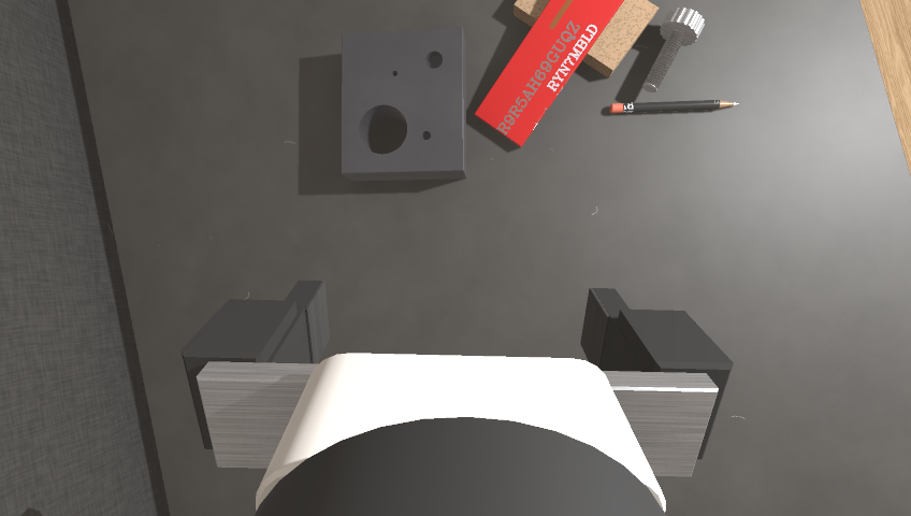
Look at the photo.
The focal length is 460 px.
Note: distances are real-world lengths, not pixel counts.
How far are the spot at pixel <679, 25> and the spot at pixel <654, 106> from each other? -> 5.8 cm
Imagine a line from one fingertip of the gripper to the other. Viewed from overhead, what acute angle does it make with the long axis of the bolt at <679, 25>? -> 64 degrees
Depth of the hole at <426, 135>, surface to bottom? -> 0.7 cm
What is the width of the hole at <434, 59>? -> 1.3 cm
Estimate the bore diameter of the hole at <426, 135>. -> 0.7 cm
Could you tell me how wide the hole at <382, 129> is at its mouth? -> 3.8 cm
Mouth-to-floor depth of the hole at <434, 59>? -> 0.8 cm
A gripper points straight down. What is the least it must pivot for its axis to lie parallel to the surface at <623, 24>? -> 90 degrees
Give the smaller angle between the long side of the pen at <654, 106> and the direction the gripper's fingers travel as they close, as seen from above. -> 2 degrees
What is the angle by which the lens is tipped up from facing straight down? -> 6 degrees
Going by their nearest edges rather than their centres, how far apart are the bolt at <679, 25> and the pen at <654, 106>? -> 0.7 cm
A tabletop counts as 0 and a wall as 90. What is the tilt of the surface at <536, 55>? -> 10 degrees
